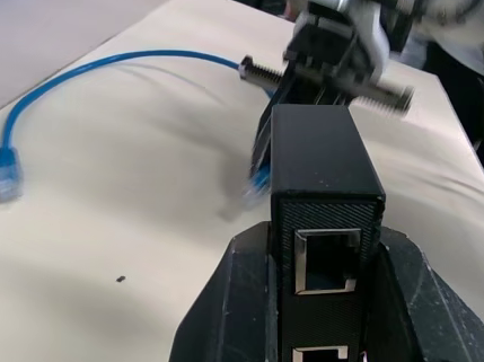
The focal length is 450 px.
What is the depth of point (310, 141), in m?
0.09
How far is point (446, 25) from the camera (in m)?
0.31
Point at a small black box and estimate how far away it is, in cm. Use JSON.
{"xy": [328, 196], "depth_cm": 7.4}
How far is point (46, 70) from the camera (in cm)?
32.3
